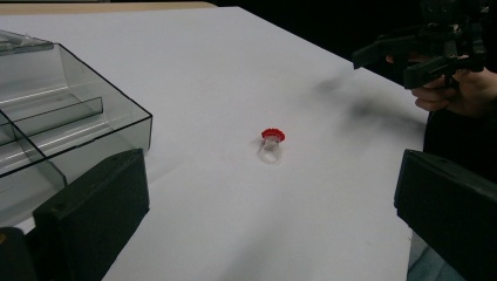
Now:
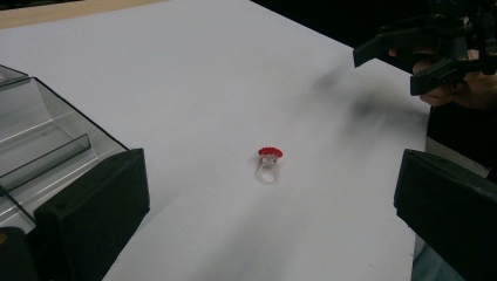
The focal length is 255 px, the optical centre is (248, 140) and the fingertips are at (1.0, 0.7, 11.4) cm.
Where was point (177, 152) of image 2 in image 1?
[183, 127]
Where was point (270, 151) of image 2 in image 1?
[273, 132]
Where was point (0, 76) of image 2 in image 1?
[24, 43]
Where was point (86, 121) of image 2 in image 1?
[103, 82]
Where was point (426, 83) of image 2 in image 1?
[418, 76]
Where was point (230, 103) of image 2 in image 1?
[235, 93]
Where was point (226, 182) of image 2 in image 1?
[230, 157]
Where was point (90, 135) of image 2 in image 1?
[105, 99]
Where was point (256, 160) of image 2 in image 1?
[258, 143]
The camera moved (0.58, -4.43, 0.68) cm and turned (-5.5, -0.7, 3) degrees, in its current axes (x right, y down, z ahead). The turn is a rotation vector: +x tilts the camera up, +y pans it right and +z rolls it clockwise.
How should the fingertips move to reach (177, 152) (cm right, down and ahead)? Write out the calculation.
Same point in image 1: (183, 127)
Lens distortion: small
Without the rotation = (183, 127) rotated by (5.5, 0.7, -3) degrees = (185, 106)
Disparity in y = 106 - 152 = -46 px
Pixels from centre = 106 - 140 = -34 px
Depth = (focal length * move down - pixels from centre * move ahead) / disparity = (255 * (-4.43) - (-34) * 0.68) / (-46) = (-1129.65 - (-23.12)) / (-46) = -1106.53 / (-46) = 24.1 cm
Right of the camera = (x - centre x) * depth / focal length = (177 - 248) * 24.1 / 255 = -6.7 cm
Down from the camera = (y - centre y) * depth / focal length = (152 - 140) * 24.1 / 255 = 1.1 cm
Offset = (right, down, depth) - fingertips = (-6.7, 1.1, 24.1) - (1.0, 0.7, 11.4) = (-7.7, 0.4, 12.7) cm
Between the fingers? no
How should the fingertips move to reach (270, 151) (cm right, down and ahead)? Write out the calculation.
Same point in image 1: (273, 132)
Lens distortion: small
Without the rotation = (273, 132) rotated by (5.5, 0.7, -3) degrees = (275, 106)
Disparity in y = 106 - 151 = -45 px
Pixels from centre = 106 - 140 = -34 px
Depth = (focal length * move down - pixels from centre * move ahead) / disparity = (255 * (-4.43) - (-34) * 0.68) / (-45) = (-1129.65 - (-23.12)) / (-45) = -1106.53 / (-45) = 24.6 cm
Right of the camera = (x - centre x) * depth / focal length = (270 - 248) * 24.6 / 255 = 2.1 cm
Down from the camera = (y - centre y) * depth / focal length = (151 - 140) * 24.6 / 255 = 1.1 cm
Offset = (right, down, depth) - fingertips = (2.1, 1.1, 24.6) - (1.0, 0.7, 11.4) = (1.1, 0.4, 13.2) cm
Between the fingers? no
